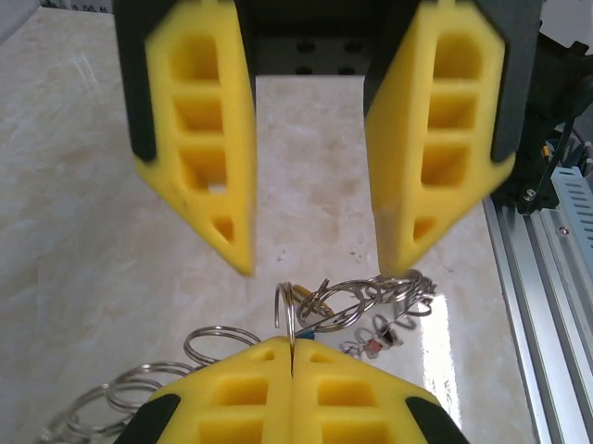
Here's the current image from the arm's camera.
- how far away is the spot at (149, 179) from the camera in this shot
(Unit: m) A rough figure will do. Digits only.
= 0.08
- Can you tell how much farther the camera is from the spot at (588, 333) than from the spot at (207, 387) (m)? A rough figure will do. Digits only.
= 0.26
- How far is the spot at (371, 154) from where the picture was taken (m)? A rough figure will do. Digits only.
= 0.12
